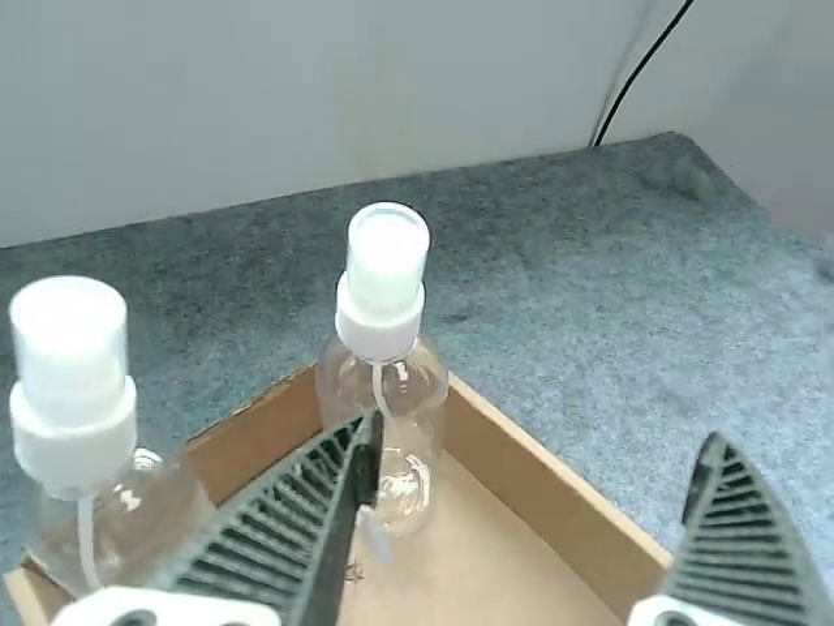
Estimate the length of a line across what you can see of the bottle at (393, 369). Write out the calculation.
Actual size: about 4.2 cm
Edge pixels: (317, 369), (447, 369)
Apparent size = 447 - 317 = 130 px
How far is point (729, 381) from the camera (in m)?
0.305
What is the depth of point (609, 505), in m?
0.206
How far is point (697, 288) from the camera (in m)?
0.352
